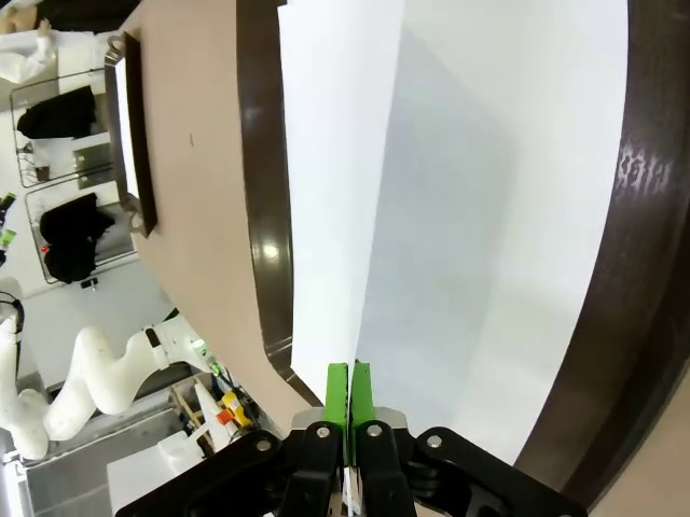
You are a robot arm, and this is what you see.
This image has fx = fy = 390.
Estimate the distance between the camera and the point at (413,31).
It's 6.2 inches away.
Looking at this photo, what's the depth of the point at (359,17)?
6.9 inches, roughly.
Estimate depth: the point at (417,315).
Estimated at 8.4 inches.
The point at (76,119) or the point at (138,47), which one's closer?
Going with the point at (138,47).
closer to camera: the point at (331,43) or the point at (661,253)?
The point at (661,253) sits closer.
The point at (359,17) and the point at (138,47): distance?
About 21.2 inches.
